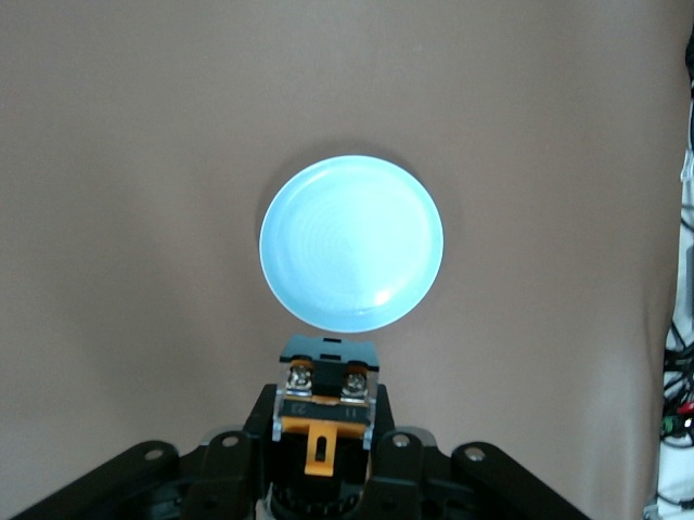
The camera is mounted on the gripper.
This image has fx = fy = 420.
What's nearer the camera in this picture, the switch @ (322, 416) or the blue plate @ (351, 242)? switch
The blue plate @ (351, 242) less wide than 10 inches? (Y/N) Y.
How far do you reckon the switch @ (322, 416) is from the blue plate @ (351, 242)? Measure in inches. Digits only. 12.9
